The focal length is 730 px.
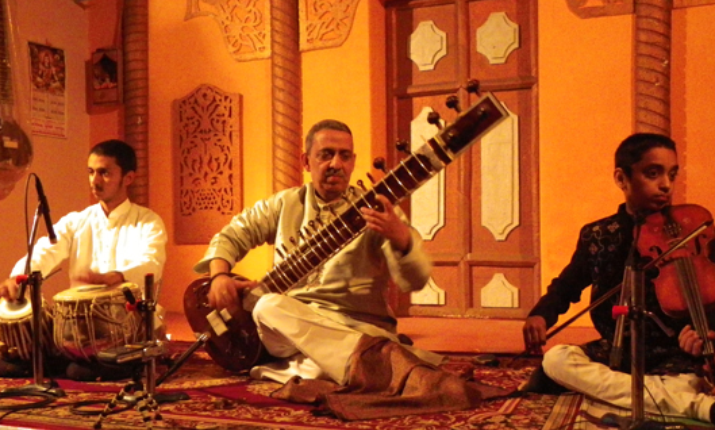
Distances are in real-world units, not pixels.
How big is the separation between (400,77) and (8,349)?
3341 millimetres

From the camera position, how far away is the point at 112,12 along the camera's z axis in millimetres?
5937

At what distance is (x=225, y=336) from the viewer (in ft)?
10.1

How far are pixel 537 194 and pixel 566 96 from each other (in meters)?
0.71

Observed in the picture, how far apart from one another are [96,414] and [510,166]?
3476mm

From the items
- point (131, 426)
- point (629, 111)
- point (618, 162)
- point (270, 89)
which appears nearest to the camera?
point (131, 426)

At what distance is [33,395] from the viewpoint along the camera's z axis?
104 inches

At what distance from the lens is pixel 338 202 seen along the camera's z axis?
3037 mm

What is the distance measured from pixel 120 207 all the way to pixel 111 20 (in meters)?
3.00

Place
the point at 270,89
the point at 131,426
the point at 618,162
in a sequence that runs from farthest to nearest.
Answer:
1. the point at 270,89
2. the point at 618,162
3. the point at 131,426

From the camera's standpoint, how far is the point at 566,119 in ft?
15.2

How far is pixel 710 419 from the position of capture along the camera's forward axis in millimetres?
2192

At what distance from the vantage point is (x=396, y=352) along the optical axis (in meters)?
2.59

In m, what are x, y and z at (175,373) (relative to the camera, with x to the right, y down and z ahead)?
(-0.80, 0.70, 3.18)

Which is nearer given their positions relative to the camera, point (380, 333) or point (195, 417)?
point (195, 417)

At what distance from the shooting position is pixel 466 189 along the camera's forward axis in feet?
17.0

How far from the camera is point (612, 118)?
14.8 ft

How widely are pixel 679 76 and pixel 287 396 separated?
3.20m

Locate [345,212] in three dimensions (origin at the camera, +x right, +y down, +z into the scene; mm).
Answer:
(-45, -7, 2666)

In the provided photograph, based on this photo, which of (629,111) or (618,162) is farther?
(629,111)

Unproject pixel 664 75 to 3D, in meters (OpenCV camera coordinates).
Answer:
(1.83, -0.83, 4.35)

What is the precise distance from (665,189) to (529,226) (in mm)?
2587

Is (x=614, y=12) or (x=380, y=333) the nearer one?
(x=380, y=333)
